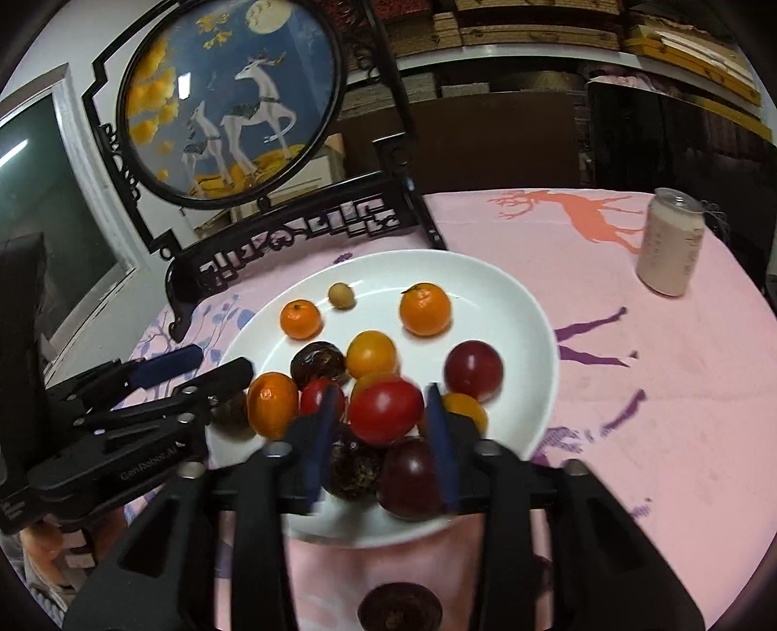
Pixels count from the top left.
Width-wise, the red tomato comes in at 3.1 cm.
The red tomato appears at a camera distance of 11.1 cm.
